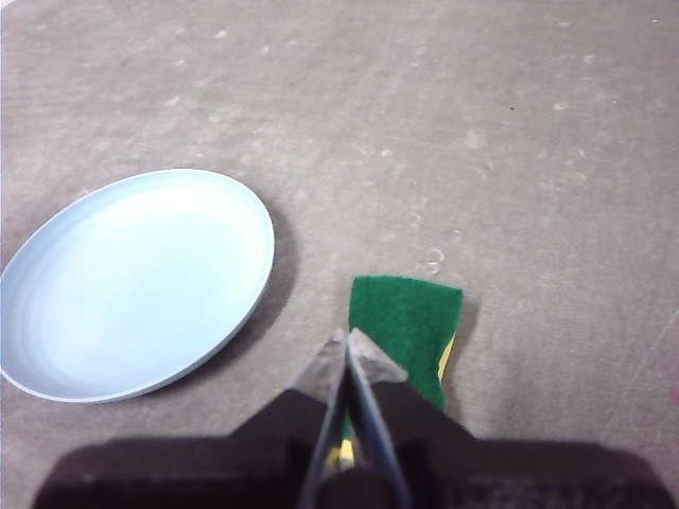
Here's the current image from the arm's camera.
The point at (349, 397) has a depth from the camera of 0.116 m.
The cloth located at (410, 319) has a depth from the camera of 0.269 m.
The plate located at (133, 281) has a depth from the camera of 0.352 m.
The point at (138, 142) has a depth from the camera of 0.470 m.
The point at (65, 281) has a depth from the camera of 0.356 m.
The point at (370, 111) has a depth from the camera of 0.455 m.
